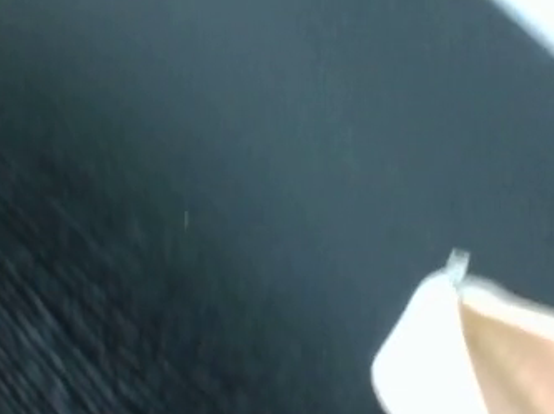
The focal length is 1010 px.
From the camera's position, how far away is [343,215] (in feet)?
1.743

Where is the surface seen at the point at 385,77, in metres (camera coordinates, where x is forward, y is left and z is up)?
(0.559, -0.060, 0.073)

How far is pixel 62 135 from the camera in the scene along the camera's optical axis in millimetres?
554

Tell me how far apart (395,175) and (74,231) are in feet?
0.565

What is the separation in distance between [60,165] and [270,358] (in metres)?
0.155

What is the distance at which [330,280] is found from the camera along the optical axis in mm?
519

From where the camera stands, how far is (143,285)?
521 mm

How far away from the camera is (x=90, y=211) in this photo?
53.7 cm

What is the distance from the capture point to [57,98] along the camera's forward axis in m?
0.562

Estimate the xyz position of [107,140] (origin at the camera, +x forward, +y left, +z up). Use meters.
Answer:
(0.551, 0.093, 0.036)

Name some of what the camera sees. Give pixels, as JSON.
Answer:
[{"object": "pencil case", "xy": [468, 396]}]

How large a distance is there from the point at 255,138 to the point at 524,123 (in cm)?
14.7

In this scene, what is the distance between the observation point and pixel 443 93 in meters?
0.554

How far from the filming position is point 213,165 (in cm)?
54.4

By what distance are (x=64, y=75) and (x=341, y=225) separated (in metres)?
0.179
